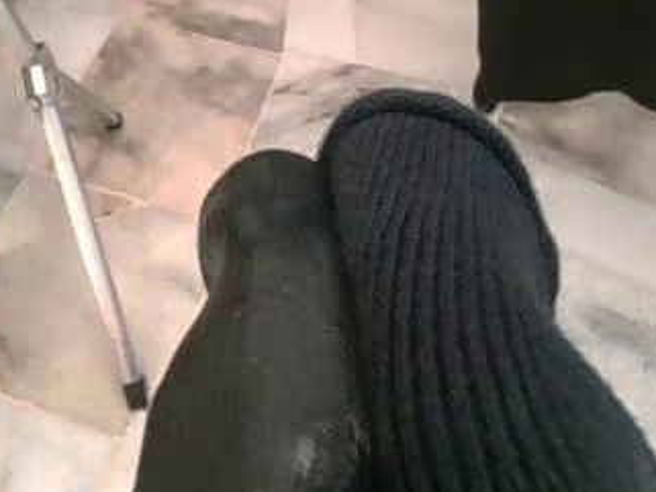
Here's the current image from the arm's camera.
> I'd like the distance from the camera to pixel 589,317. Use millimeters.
929 mm
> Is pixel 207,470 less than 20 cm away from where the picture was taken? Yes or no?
Yes
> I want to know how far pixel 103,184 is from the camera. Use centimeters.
109.4 cm
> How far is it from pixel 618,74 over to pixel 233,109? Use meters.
0.515 m
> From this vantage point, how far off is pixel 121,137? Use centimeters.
114.7 cm
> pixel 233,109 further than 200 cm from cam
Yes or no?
No
